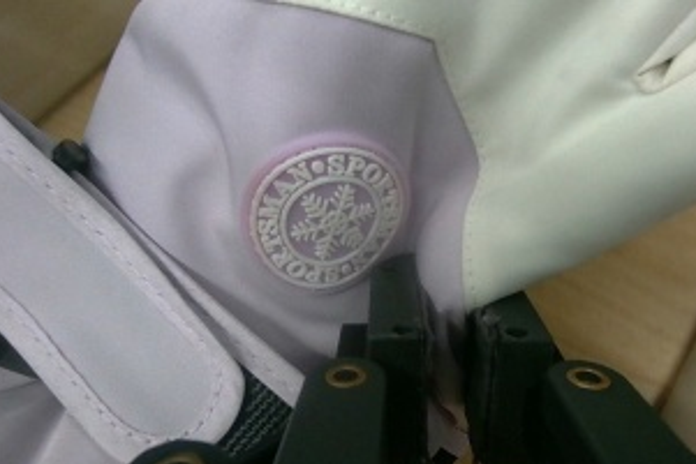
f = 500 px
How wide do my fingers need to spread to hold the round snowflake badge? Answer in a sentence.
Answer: The real width of the round snowflake badge is roughly 2.4 cm.
